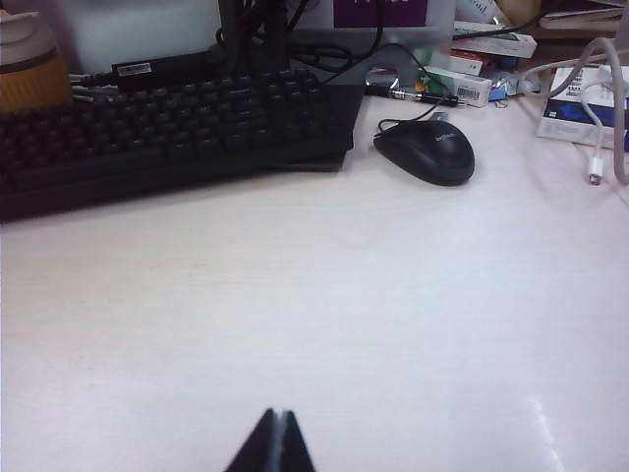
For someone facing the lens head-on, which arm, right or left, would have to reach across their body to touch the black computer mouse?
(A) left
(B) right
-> (B)
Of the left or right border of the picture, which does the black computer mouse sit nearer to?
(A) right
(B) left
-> (A)
